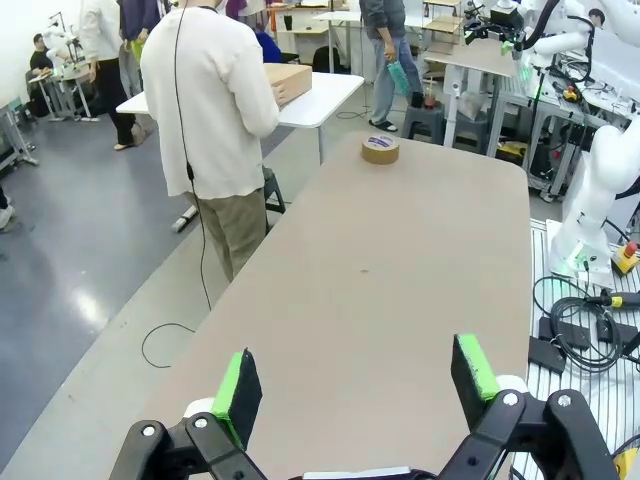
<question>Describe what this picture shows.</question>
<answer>An open two-jaw gripper with green-edged fingers points over a tan table with a roll of tape on it, in a busy workspace with several people and white robot arms.</answer>
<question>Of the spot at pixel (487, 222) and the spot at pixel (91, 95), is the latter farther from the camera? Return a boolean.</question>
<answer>true</answer>
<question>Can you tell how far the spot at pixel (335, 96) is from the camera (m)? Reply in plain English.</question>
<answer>The camera is 1.44 m from the spot at pixel (335, 96).</answer>
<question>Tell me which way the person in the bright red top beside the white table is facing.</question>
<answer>The top is white; they're facing away.</answer>
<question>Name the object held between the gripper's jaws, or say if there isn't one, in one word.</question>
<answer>Nothing</answer>
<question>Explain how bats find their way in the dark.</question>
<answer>Many bats make high-pitched calls and listen for the echoes bouncing off objects.</answer>
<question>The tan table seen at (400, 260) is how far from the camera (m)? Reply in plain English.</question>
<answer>Depth: 0.75 m.</answer>
